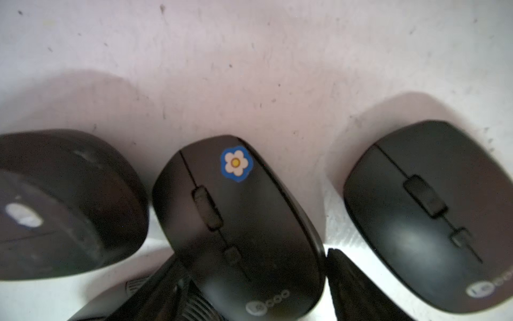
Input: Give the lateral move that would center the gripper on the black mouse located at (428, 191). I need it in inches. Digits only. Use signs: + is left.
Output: -2.7
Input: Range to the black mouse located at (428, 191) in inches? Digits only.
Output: 2.8
